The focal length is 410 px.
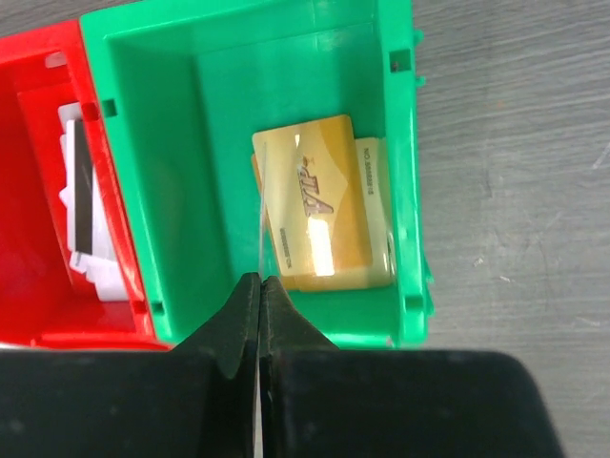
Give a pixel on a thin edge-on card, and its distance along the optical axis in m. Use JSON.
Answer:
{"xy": [261, 234], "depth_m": 0.239}

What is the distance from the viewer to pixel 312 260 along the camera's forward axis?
24.0cm

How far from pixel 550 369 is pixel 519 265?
0.068 m

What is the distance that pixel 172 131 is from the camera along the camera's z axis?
0.192 meters

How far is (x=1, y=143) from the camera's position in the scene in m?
0.226

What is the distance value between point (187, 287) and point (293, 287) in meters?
0.070

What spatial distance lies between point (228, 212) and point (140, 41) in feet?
0.356

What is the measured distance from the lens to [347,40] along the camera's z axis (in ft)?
0.679

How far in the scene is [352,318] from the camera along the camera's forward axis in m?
0.221

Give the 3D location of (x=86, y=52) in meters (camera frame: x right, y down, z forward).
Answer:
(-0.086, -0.069, 0.154)

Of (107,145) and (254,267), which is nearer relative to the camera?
(107,145)

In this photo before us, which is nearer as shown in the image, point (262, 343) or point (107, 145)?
point (262, 343)

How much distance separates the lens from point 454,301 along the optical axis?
24.5 centimetres

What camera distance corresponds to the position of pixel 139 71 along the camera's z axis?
16.6cm

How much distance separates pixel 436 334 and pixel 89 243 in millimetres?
223

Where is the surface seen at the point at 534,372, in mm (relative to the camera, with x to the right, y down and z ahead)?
(133, 84, 250)

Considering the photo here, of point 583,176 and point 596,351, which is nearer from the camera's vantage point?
point 583,176

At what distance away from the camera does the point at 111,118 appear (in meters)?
0.157
